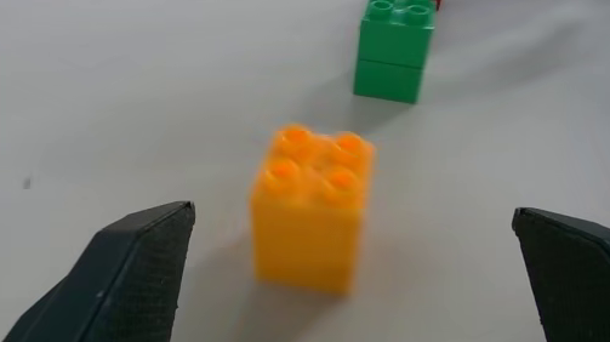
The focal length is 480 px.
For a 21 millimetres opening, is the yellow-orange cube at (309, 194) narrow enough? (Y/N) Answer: N.
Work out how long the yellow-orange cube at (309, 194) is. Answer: 48 millimetres.
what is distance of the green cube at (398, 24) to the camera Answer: 206 millimetres.
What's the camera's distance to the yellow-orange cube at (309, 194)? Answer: 132 millimetres.
